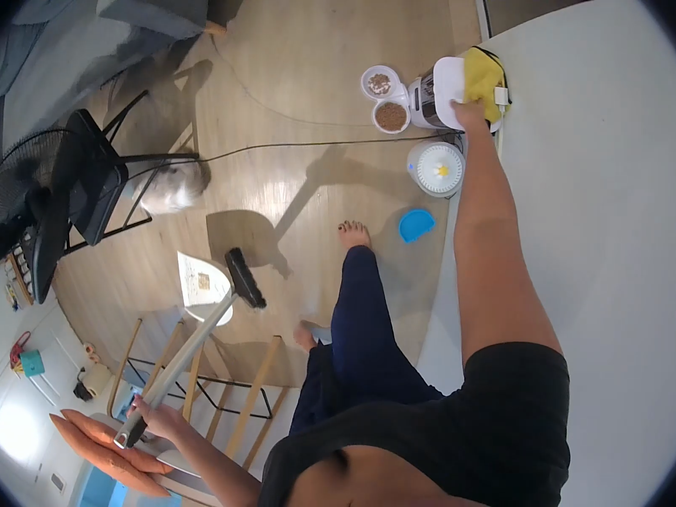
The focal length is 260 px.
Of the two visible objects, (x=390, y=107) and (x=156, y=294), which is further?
(x=156, y=294)

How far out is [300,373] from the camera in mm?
1409

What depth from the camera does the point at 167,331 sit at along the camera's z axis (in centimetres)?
138.7

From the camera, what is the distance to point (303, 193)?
0.980 meters

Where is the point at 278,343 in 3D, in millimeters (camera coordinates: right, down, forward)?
(-321, 489, 1331)

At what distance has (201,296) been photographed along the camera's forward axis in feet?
2.990

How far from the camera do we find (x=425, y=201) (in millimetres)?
929

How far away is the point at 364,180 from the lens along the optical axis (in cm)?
93.0

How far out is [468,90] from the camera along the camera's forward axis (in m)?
0.438

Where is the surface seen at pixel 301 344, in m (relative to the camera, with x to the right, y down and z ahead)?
(-0.187, 0.470, 1.285)

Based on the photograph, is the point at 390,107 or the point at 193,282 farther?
the point at 193,282

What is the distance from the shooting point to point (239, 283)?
88.7 centimetres

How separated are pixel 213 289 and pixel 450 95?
98.4 cm

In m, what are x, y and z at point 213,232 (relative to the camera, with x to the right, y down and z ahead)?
(-0.552, -0.093, 1.056)

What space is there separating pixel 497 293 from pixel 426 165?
67.0 centimetres

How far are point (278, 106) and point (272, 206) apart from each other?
0.390 metres

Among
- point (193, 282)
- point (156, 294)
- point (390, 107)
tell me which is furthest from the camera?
point (156, 294)

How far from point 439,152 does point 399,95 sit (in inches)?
9.08

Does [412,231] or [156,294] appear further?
[156,294]

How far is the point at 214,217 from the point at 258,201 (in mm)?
225

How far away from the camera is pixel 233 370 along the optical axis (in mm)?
1466

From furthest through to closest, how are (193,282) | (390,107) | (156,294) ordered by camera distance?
(156,294)
(193,282)
(390,107)

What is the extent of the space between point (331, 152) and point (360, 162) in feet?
0.364
